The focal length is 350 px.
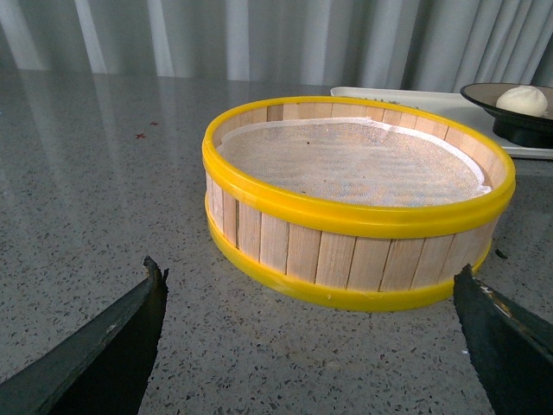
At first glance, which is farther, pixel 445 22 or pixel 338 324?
pixel 445 22

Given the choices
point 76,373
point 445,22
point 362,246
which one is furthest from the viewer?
point 445,22

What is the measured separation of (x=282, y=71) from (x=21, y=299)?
65.7 cm

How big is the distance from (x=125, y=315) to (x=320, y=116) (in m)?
0.314

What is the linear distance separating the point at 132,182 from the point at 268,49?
51.0 cm

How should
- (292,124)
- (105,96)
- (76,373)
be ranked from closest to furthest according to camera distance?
(76,373)
(292,124)
(105,96)

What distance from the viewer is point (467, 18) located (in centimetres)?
62.9

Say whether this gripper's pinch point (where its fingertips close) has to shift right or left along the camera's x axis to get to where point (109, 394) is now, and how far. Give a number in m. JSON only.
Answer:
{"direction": "left", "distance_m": 0.044}

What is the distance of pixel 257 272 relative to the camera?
21.0 cm

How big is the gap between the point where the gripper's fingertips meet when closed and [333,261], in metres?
0.084

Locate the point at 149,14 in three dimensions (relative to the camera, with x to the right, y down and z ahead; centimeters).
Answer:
(-24.3, -38.0, 65.4)

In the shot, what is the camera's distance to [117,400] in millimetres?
75

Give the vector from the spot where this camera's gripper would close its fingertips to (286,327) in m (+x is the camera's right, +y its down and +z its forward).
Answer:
(-0.003, 0.041, 0.087)

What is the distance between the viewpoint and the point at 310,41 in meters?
0.689

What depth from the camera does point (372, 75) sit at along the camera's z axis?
71.4 centimetres

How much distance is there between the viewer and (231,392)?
0.508 feet

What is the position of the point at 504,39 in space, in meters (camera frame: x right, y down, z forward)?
(0.429, -0.326, 0.642)

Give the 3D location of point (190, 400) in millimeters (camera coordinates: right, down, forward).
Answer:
(-38, 83, 150)

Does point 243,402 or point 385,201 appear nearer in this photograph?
point 243,402

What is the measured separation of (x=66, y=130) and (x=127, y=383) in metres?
0.434

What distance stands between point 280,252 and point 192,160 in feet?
0.684

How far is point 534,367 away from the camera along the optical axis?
0.072 m

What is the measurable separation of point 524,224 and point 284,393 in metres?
0.258

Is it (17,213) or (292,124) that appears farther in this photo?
(292,124)

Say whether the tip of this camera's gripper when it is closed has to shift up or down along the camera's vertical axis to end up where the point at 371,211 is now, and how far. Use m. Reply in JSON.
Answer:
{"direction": "up", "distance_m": 0.022}

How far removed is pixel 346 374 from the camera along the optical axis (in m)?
0.165

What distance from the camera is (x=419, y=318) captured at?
0.198 m
